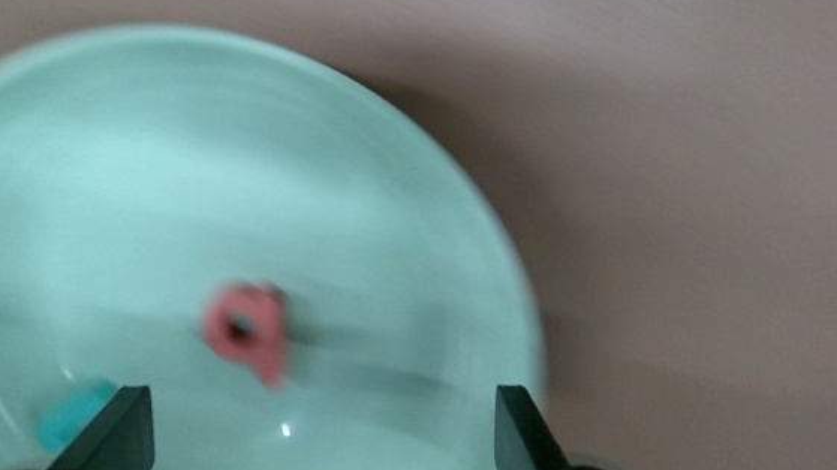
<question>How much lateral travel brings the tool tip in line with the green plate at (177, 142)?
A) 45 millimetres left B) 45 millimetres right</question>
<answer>A) 45 millimetres left</answer>
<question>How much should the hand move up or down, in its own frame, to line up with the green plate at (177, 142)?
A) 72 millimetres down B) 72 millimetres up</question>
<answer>B) 72 millimetres up</answer>
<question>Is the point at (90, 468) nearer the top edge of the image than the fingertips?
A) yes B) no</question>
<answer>B) no</answer>
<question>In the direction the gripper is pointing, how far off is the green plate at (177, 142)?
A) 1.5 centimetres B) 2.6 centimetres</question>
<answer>A) 1.5 centimetres</answer>
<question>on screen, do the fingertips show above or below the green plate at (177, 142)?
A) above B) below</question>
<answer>B) below</answer>
